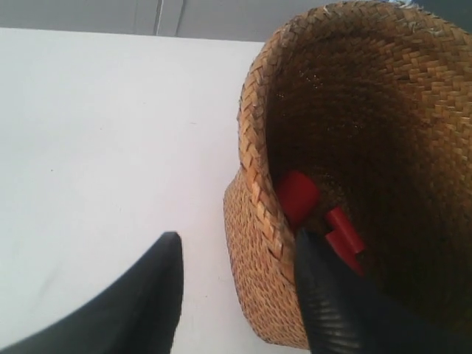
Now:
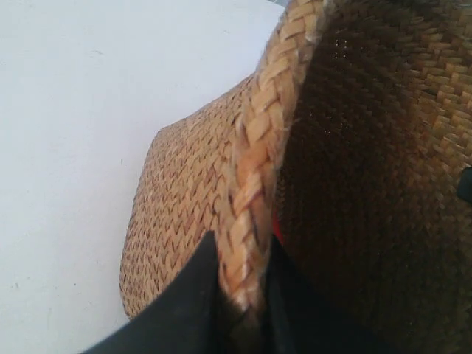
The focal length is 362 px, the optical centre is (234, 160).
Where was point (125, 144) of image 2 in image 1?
[222, 184]
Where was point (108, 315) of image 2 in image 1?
[232, 316]
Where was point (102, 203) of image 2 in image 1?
[213, 231]
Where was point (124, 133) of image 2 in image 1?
[219, 176]
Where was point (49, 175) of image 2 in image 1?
[173, 215]
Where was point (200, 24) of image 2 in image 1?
hidden
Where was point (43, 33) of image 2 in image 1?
[154, 117]
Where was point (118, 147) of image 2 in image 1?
[217, 188]
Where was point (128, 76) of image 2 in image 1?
[215, 133]
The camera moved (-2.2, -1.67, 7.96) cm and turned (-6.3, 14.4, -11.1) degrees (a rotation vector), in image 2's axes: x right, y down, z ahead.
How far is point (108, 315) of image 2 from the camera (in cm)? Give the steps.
Match in image 1: (232, 316)
Lens distortion: small
With the camera's turn undone = (232, 316) rotated by (6.3, -14.4, 11.1) degrees = (115, 264)
Parallax in y = 264 - 315 = -51 px
Pixels from centre = 264 - 160 = 104 px
Depth = (focal length * move down - pixels from centre * move ahead) / parallax = (362 * (-1.67) - 104 * 7.96) / (-51) = (-604.54 - 827.84) / (-51) = -1432.38 / (-51) = 28.1 cm
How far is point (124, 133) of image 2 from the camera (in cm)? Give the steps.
Match in image 1: (219, 176)
Lens distortion: small
With the camera's turn undone = (219, 176) rotated by (6.3, -14.4, 11.1) degrees = (126, 124)
Parallax in y = 124 - 133 = -9 px, too small to triangulate
Depth: about 34.2 cm
